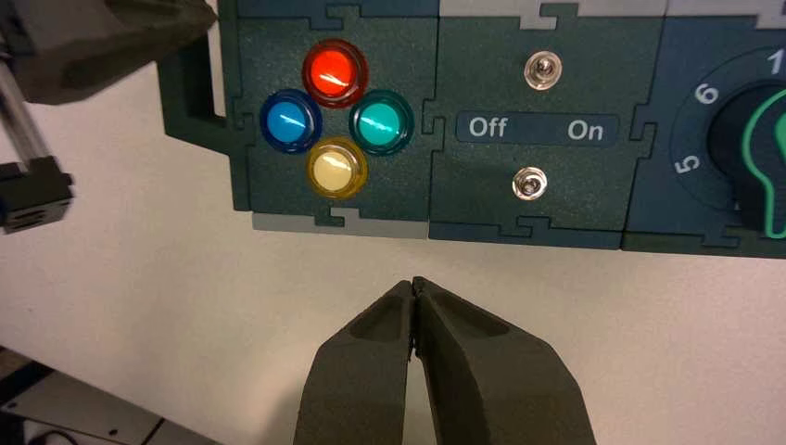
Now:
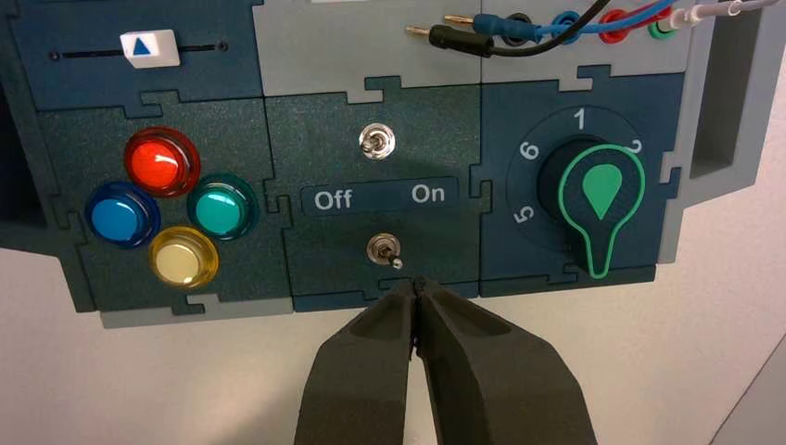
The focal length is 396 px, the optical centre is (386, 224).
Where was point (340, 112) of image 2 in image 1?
[511, 37]
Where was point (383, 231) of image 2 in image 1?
[532, 165]
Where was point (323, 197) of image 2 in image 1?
[478, 123]
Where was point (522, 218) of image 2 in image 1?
[684, 168]
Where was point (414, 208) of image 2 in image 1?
[568, 144]
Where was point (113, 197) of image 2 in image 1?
[286, 104]
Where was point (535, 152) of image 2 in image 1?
[713, 96]
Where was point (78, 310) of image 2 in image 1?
[235, 207]
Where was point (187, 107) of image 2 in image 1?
[366, 21]
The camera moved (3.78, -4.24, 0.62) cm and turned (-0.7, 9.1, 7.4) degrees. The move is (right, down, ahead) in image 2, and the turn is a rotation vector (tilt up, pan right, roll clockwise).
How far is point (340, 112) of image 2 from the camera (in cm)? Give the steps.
Same point in image 1: (511, 37)
Lens distortion: small
Without the rotation = (511, 37) rotated by (0.7, -9.1, -7.4) degrees = (421, 27)
Disparity in y = 27 - 112 = -85 px
Pixels from centre = 27 - 224 = -197 px
Depth = (focal length * move down - pixels from centre * move ahead) / disparity = (396 * (-4.24) - (-197) * 0.62) / (-85) = (-1679.04 - (-122.14)) / (-85) = -1556.9 / (-85) = 18.3 cm
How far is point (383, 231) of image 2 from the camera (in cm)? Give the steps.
Same point in image 1: (532, 165)
Lens distortion: small
Without the rotation = (532, 165) rotated by (0.7, -9.1, -7.4) degrees = (456, 149)
Disparity in y = 149 - 231 = -82 px
Pixels from centre = 149 - 224 = -75 px
Depth = (focal length * move down - pixels from centre * move ahead) / disparity = (396 * (-4.24) - (-75) * 0.62) / (-82) = (-1679.04 - (-46.5)) / (-82) = -1632.54 / (-82) = 19.9 cm
